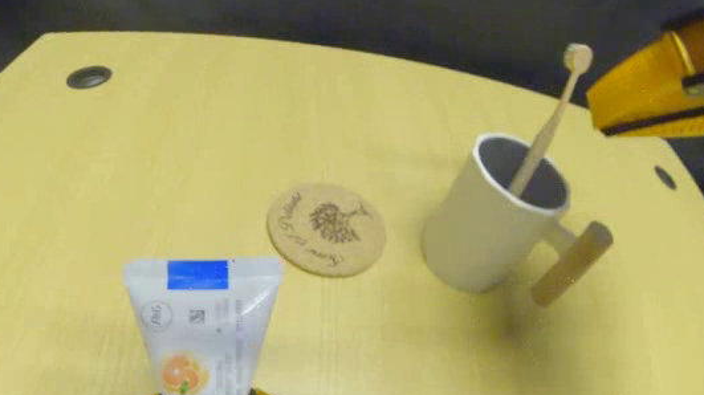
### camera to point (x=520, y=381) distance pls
Roughly 255 millimetres

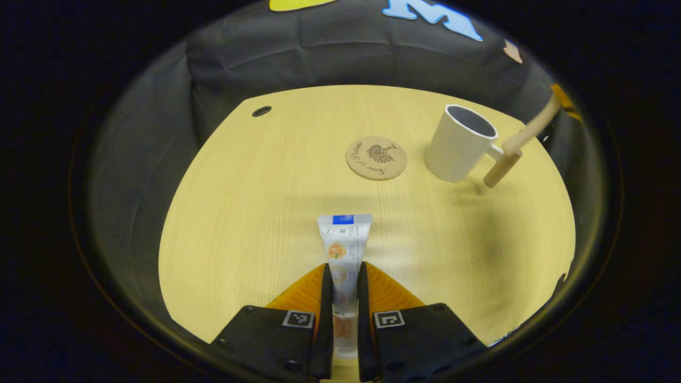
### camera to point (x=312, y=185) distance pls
Roughly 218 millimetres

